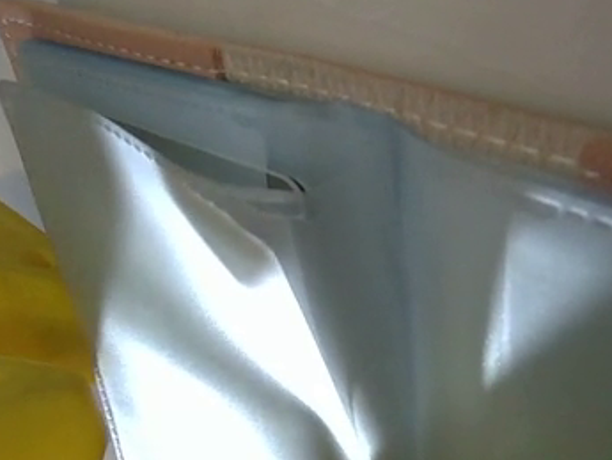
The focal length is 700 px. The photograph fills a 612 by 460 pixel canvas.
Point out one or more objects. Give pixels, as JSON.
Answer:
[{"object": "clear pocket leaf", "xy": [227, 352]}]

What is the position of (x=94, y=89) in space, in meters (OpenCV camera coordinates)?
(-0.028, -0.019, 0.097)

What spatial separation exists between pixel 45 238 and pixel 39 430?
4.4cm

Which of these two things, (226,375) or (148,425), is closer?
(226,375)

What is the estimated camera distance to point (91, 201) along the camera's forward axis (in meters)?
0.100

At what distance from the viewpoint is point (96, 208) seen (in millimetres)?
99

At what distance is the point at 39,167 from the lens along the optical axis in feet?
0.347

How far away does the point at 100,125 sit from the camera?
9.2cm

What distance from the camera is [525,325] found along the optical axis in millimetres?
60

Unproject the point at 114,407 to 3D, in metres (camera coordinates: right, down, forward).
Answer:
(-0.034, 0.031, 0.121)

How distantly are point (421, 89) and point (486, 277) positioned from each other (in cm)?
1.8

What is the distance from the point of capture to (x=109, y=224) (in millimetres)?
99

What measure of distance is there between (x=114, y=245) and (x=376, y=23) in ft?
0.172

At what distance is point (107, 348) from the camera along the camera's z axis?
0.367 ft

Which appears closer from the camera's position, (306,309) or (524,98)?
(524,98)

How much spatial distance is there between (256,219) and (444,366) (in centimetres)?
2.6

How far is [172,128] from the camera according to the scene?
0.087m

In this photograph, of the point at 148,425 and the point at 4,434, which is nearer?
the point at 4,434
